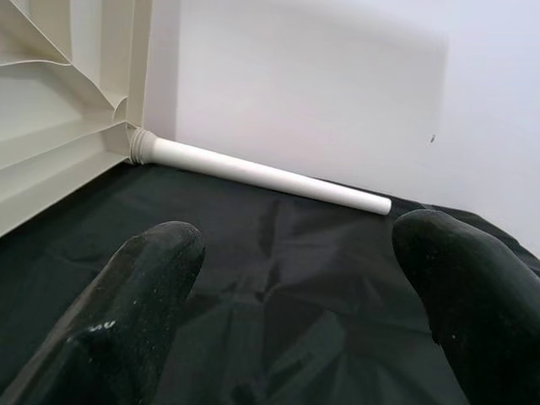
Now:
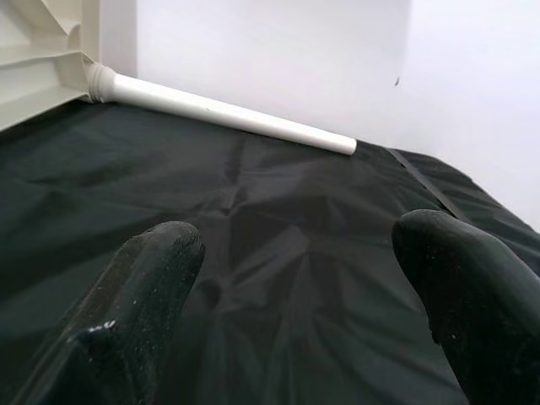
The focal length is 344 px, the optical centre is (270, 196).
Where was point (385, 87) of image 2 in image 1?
[421, 145]
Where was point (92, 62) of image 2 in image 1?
[135, 127]
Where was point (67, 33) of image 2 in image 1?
[115, 107]
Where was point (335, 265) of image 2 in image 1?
[374, 365]
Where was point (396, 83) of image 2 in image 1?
[432, 141]
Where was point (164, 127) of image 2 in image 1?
[199, 190]
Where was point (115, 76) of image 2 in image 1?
[155, 140]
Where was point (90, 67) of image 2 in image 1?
[133, 132]
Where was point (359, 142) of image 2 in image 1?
[393, 199]
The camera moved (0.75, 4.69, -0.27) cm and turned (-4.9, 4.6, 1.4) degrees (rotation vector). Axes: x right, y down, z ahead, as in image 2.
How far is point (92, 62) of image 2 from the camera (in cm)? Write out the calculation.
Same point in image 1: (135, 127)
Lens distortion: small
Corrected for the turn = (135, 127) rotated by (4.9, -4.6, -1.4) degrees = (97, 97)
Shift in y = 97 − 62 = 35 px
Pixels from centre = 97 − 196 = -99 px
Depth = (focal length × move down − pixels from centre × move ahead) ÷ shift = (344 × 4.69 − (-99) × (-0.27)) ÷ 35 = (1613.36 − 26.73) ÷ 35 = 1586.63 ÷ 35 = 45.3 cm
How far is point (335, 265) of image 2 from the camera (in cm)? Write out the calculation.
Same point in image 1: (374, 365)
Lens distortion: small
Corrected for the turn = (374, 365) rotated by (4.9, -4.6, -1.4) degrees = (345, 325)
Shift in y = 325 − 265 = 60 px
Pixels from centre = 325 − 196 = 129 px
Depth = (focal length × move down − pixels from centre × move ahead) ÷ shift = (344 × 4.69 − 129 × (-0.27)) ÷ 60 = (1613.36 − (-34.83)) ÷ 60 = 1648.19 ÷ 60 = 27.5 cm
